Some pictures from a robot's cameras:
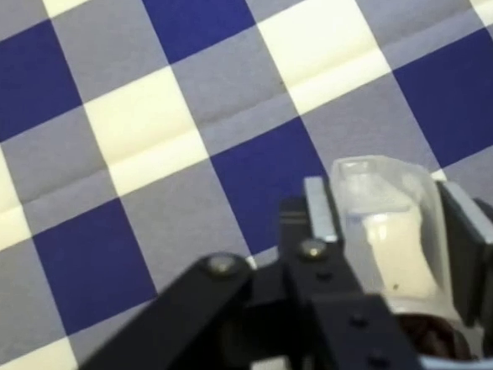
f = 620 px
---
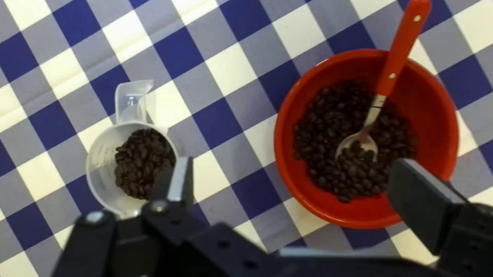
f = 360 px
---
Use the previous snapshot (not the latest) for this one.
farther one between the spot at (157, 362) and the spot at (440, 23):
the spot at (440, 23)
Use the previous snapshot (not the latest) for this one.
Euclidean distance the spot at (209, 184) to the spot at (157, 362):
16 cm
